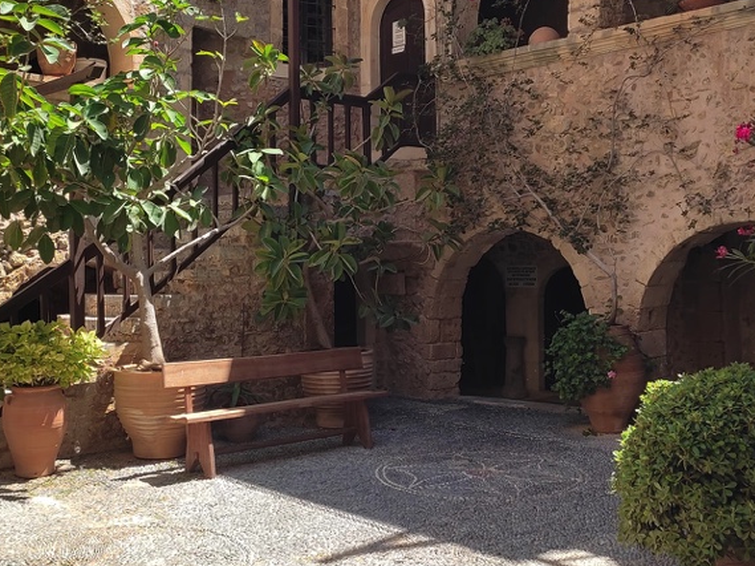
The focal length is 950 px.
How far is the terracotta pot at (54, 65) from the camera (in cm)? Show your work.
Edge pixels: (37, 60), (76, 60)
True size ≈ 30.9 cm
Size in the image = 76 - 37 = 39 px
Distance from the camera = focal length · true size / size in the image = 950 · 30.9 / 39 = 752.7 cm
